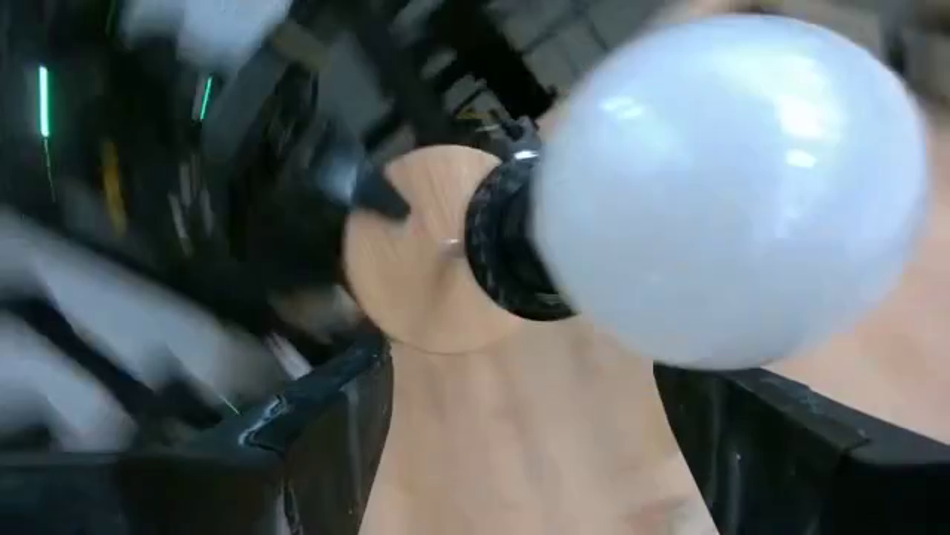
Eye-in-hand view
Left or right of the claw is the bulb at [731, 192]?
For the bulb at [731, 192], it's right.

